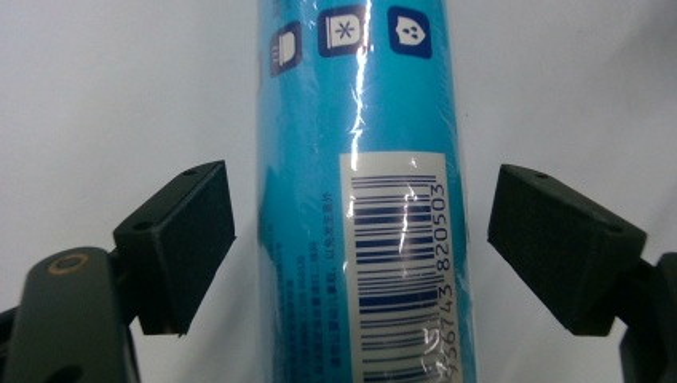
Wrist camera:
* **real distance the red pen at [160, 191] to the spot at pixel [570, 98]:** no red pen in view
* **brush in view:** no
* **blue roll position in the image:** [363, 192]
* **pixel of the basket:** basket not visible
